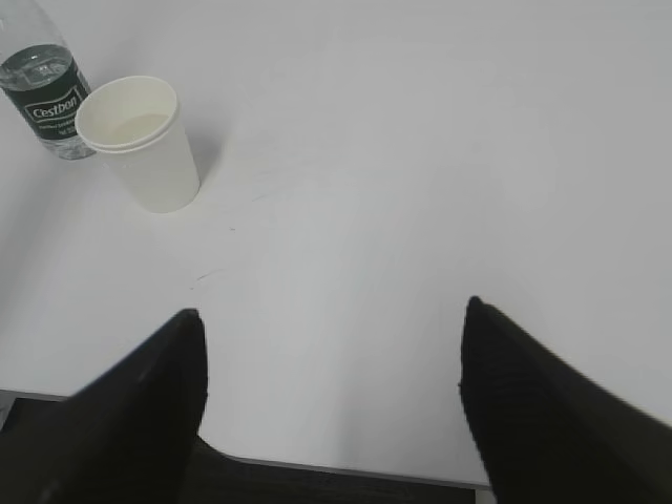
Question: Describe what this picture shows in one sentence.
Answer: A white paper cup and a clear plastic bottle stand near the corner of a white tabletop, with two dark gripper fingers reaching in from the bottom.

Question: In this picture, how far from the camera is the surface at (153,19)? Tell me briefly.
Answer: 583 millimetres, roughly.

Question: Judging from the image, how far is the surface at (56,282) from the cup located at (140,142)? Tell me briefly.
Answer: Estimated: 132 millimetres.

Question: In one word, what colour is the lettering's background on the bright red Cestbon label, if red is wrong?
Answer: Green

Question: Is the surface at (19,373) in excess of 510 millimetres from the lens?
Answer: no

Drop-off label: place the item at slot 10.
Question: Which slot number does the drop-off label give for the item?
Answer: The label gives slot 10.

